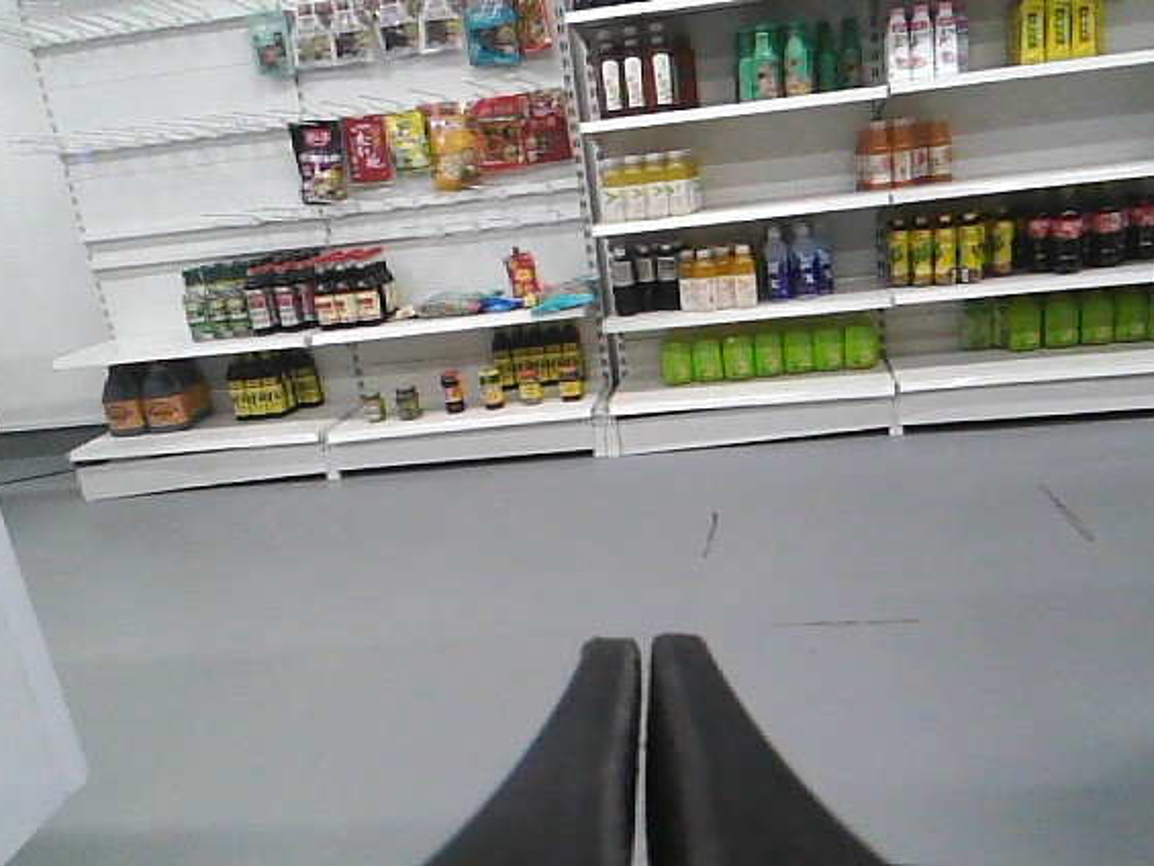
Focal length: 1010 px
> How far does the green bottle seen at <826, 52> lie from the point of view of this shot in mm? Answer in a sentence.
It's roughly 3006 mm from the lens.
